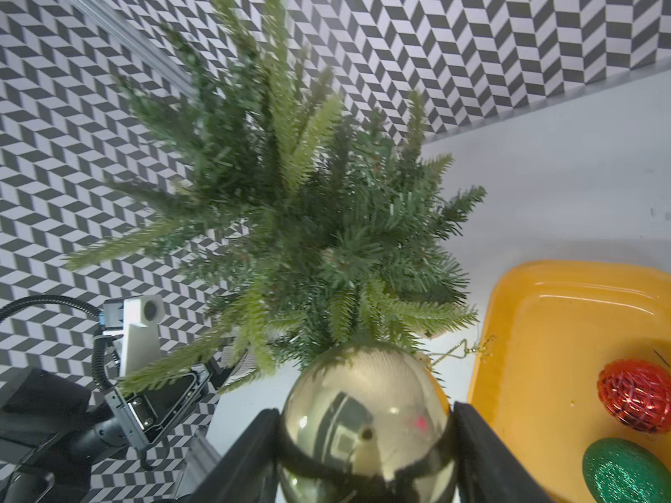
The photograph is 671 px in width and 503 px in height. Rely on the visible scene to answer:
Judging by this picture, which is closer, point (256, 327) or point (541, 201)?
point (256, 327)

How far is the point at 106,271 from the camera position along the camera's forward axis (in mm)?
612

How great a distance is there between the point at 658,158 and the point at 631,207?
0.07m

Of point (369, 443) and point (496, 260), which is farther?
point (496, 260)

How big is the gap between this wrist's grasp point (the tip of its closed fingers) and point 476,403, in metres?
0.27

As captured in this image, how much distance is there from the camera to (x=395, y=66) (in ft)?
1.57

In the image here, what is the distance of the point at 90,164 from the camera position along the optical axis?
1.950ft

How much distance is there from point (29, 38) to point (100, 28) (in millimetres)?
122

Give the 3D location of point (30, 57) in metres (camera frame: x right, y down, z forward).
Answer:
(-0.563, -0.333, 0.533)

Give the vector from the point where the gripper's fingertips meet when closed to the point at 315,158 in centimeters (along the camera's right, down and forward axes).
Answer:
(-2.0, -11.4, 10.6)

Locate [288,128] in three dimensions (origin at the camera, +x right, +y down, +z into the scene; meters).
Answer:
(-0.030, -0.074, 0.183)

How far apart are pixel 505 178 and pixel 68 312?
0.83 m

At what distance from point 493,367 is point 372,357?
302mm

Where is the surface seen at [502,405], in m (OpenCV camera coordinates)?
(0.184, 0.159, 0.305)

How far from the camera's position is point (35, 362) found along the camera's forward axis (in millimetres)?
529

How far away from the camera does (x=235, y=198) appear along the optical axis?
195 mm

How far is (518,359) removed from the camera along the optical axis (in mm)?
314

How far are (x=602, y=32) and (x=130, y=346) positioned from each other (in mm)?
658

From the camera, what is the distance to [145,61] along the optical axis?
2.161 feet

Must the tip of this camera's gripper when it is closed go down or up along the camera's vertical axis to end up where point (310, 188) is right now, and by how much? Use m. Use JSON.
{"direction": "up", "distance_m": 0.097}

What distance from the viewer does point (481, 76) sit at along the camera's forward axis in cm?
44.5

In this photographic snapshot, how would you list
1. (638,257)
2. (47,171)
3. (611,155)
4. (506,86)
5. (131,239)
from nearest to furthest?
(131,239)
(638,257)
(611,155)
(506,86)
(47,171)

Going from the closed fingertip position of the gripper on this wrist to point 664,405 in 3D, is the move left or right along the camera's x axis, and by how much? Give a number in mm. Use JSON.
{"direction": "right", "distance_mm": 246}

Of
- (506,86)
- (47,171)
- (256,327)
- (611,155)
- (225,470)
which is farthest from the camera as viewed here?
(47,171)

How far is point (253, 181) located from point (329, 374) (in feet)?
0.51

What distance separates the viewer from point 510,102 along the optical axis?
1.514 ft

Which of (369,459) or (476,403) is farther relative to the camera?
(476,403)
